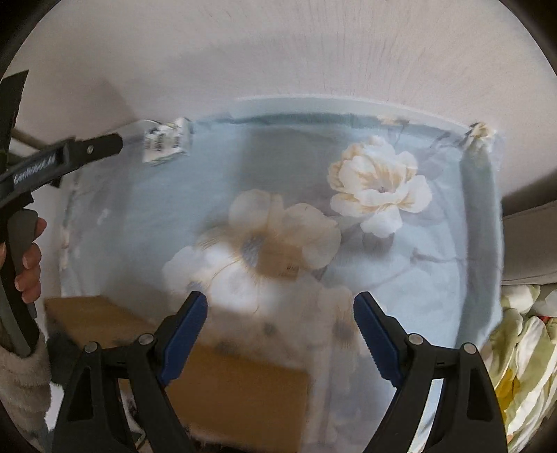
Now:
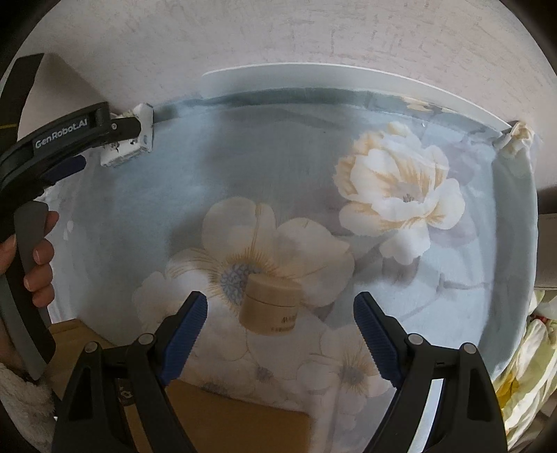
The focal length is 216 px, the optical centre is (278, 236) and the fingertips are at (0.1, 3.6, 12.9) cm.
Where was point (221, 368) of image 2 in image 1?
[234, 327]
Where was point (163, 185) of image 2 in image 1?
[197, 180]
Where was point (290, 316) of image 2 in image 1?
[292, 278]
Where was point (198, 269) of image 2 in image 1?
[223, 242]
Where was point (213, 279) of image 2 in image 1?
[235, 249]
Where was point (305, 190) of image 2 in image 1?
[306, 184]
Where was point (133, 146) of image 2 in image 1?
[175, 149]
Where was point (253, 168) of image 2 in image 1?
[268, 169]
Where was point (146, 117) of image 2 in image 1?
[185, 128]
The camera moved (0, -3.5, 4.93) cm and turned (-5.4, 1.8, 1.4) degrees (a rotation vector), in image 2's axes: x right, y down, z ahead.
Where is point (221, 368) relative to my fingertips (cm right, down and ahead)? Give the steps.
In image 1: (234, 327)
Lens distortion: too large to triangulate
Estimated depth ~ 14.0 cm
Right of the camera ~ -4.4 cm
Down from the camera ~ 10.3 cm
From the fingertips = (right, down, depth) - fingertips = (-4.4, 10.3, 14.0) - (0.1, 3.6, 12.9) = (-4.5, 6.7, 1.1) cm
Would closing now pinch that exact spot? no
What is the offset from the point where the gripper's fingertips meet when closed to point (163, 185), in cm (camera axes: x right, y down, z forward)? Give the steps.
In image 1: (197, 180)
Lens distortion: large, but it has little effect on this depth
Corrected for the turn = (197, 180) rotated by (5.4, -1.8, -1.4) degrees = (185, 159)
Shift in y = 159 - 185 = -26 px
Pixels from centre = 159 - 236 = -77 px
Depth = (focal length * move down - pixels from centre * move ahead) / shift = (216 * (-3.5) - (-77) * 4.93) / (-26) = (-756 - (-379.61)) / (-26) = -376.39 / (-26) = 14.5 cm
Right of the camera ~ -8.8 cm
Down from the camera ~ -3.9 cm
From the fingertips = (right, down, depth) - fingertips = (-8.8, -3.9, 14.5) - (0.1, 3.6, 12.9) = (-8.9, -7.5, 1.6) cm
Would closing now pinch that exact spot? no
